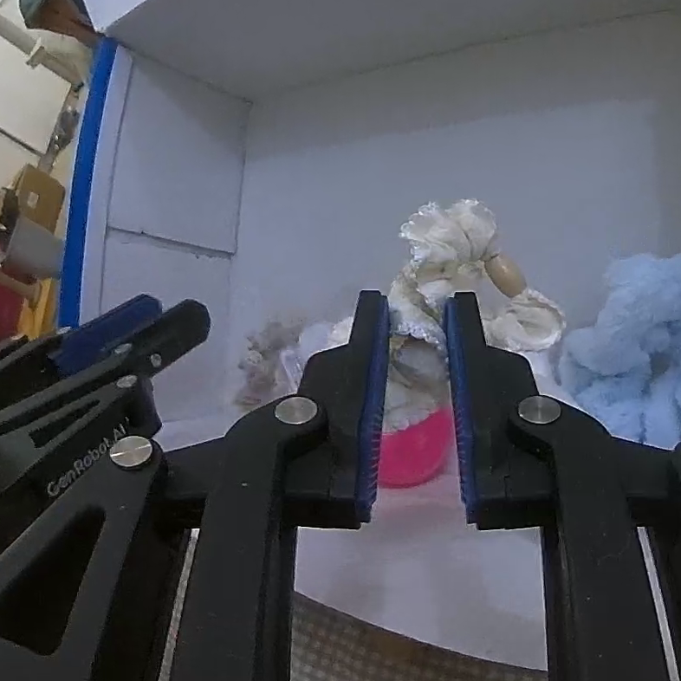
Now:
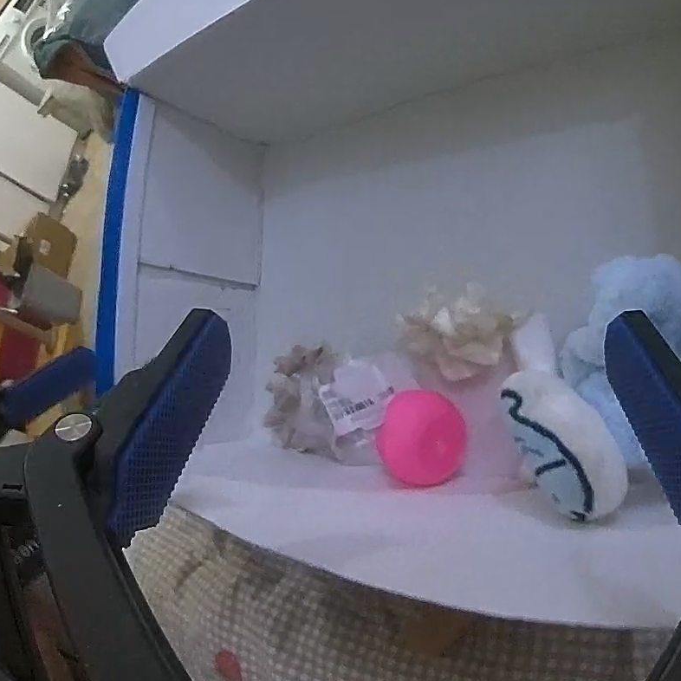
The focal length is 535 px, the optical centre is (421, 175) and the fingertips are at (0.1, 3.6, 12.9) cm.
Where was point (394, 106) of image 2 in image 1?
[389, 66]
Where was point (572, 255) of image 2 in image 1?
[572, 244]
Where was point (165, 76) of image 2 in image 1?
[144, 25]
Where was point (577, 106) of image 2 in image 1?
[590, 80]
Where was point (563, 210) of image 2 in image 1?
[569, 194]
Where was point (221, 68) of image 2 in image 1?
[203, 18]
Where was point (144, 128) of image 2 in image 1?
[120, 81]
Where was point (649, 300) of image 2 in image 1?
[668, 306]
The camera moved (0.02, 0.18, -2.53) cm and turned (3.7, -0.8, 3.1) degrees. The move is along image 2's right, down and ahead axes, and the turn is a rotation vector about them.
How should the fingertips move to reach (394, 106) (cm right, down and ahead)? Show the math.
Same point in image 1: (389, 66)
Lens distortion: small
With the camera's turn undone = (389, 66) rotated by (-3.7, 0.8, -3.1) degrees = (392, 103)
Parallax in y = 103 - 106 = -3 px, too small to triangulate
Estimated depth: about 32.4 cm
Right of the camera = (x - centre x) * depth / focal length = (394 - 421) * 32.4 / 535 = -1.6 cm
Down from the camera = (y - centre y) * depth / focal length = (106 - 175) * 32.4 / 535 = -4.2 cm
From the fingertips = (right, down, depth) - fingertips = (-1.6, -4.2, 32.4) - (0.1, 3.6, 12.9) = (-1.7, -7.8, 19.5) cm
Between the fingers? no
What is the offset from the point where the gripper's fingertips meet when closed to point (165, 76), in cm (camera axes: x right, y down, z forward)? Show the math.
Same point in image 1: (144, 25)
Lens distortion: too large to triangulate
Estimated depth: about 28.4 cm
Right of the camera: about -15.0 cm
Down from the camera: about -5.8 cm
From the fingertips = (right, down, depth) - fingertips = (-15.0, -5.8, 28.4) - (0.1, 3.6, 12.9) = (-15.1, -9.4, 15.5) cm
Between the fingers? no
